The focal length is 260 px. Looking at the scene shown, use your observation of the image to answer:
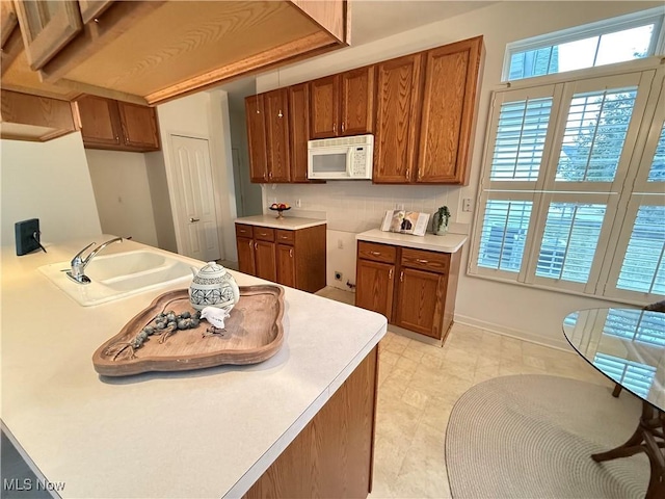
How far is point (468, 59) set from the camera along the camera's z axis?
1.89 m

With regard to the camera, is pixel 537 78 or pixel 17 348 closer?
pixel 17 348

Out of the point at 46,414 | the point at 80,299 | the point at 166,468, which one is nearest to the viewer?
the point at 166,468

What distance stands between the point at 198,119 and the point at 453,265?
3999 millimetres

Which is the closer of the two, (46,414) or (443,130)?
(46,414)

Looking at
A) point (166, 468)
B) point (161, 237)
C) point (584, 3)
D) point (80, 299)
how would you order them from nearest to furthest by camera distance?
point (166, 468) < point (80, 299) < point (584, 3) < point (161, 237)

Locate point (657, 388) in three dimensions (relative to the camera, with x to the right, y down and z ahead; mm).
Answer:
(1198, 512, 958)

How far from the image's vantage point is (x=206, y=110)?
3924 millimetres

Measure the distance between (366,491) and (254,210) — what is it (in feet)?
16.4

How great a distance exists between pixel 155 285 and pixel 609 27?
3229 mm

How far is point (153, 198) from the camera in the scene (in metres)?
3.94

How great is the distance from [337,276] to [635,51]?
3.03 meters

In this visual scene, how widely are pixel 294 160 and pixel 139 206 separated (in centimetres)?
262

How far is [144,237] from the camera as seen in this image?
156 inches

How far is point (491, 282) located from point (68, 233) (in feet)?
13.1

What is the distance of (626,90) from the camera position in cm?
172

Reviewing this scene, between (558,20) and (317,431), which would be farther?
(558,20)

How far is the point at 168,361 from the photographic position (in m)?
0.62

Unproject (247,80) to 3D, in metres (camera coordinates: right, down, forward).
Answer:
(-1.13, -2.25, 3.46)

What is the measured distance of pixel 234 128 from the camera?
4.90 m

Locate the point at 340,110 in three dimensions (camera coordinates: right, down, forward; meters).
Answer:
(0.08, -1.34, 2.51)

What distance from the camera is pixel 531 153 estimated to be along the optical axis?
2053 mm

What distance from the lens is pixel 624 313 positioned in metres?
1.44
